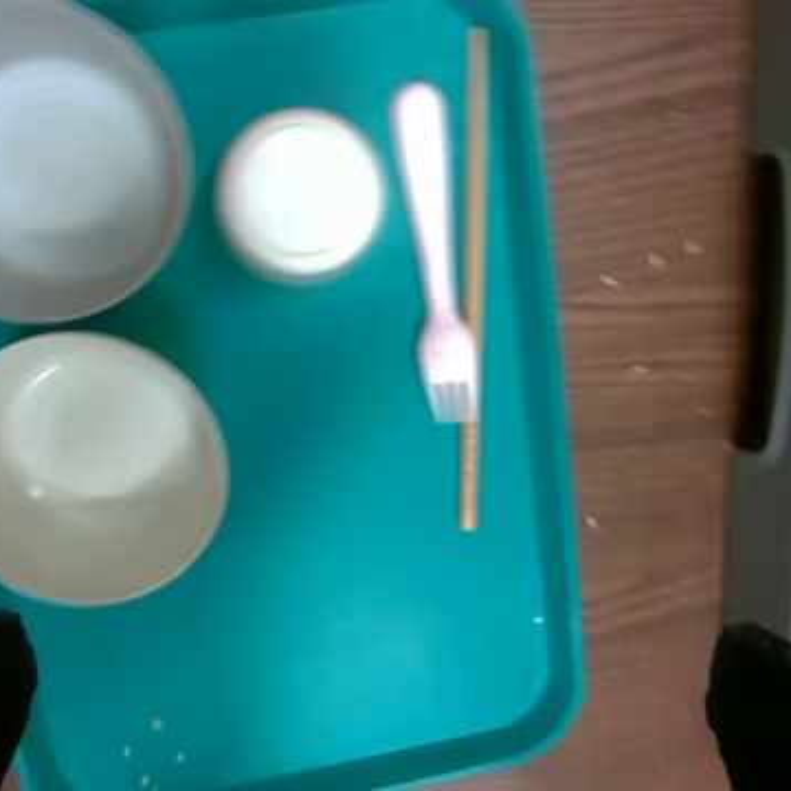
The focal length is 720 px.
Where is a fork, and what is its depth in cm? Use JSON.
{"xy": [418, 106], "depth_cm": 31.6}
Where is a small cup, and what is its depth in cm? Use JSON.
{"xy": [299, 190], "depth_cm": 24.7}
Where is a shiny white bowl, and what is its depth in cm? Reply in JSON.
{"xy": [23, 150], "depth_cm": 30.4}
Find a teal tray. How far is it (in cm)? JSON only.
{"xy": [354, 655], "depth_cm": 38.4}
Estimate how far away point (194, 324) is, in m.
0.335
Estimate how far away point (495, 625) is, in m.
0.391
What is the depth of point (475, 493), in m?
0.371
